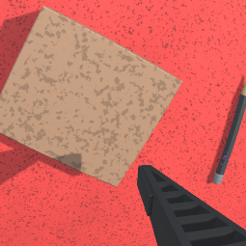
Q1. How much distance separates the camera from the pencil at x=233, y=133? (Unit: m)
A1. 0.227 m

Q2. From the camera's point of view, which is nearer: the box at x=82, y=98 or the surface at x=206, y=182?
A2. The box at x=82, y=98

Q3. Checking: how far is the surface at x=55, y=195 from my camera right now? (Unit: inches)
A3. 9.1 in

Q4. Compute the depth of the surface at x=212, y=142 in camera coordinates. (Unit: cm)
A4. 23.5 cm

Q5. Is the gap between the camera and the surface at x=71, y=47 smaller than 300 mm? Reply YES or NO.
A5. YES

